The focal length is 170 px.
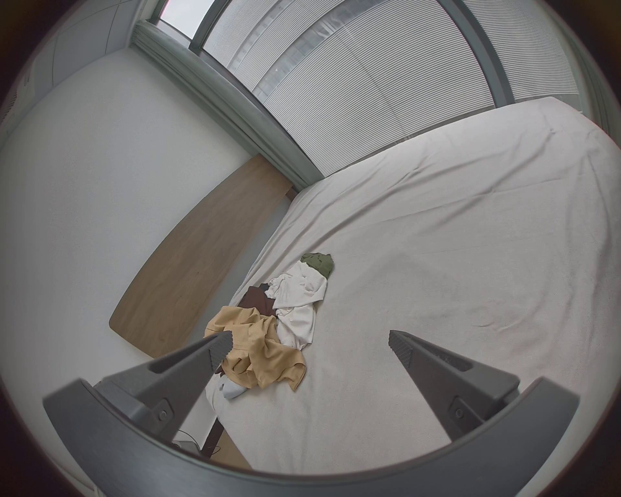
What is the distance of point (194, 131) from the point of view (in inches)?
36.41

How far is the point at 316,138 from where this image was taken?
43.63 inches

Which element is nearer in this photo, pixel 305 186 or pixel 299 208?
pixel 299 208

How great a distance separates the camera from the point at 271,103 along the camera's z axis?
3.263 ft

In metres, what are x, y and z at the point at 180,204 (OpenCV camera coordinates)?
(-0.768, -0.262, 0.833)

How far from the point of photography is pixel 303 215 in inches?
37.99

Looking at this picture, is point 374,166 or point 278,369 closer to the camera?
point 278,369

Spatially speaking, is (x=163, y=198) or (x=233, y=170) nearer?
(x=163, y=198)

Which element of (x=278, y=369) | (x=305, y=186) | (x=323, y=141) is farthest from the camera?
(x=305, y=186)

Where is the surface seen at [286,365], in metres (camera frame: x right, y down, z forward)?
(-0.056, 0.284, 0.357)

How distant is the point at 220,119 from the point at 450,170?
151.9 centimetres

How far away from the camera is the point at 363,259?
1.461 feet

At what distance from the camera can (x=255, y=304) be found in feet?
1.823

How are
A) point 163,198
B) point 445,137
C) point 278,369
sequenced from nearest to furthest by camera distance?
1. point 278,369
2. point 445,137
3. point 163,198

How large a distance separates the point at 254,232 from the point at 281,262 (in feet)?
1.488

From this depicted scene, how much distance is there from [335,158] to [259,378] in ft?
4.389

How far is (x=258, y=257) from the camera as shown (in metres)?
0.972

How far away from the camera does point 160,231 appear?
2.408 feet

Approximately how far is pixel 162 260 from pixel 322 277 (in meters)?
0.819

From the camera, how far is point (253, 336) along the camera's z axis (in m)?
0.344

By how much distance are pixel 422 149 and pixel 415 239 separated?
1.764 ft

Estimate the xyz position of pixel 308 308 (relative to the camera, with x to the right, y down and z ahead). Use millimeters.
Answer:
(-4, 156, 426)

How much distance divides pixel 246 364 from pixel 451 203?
0.664 meters
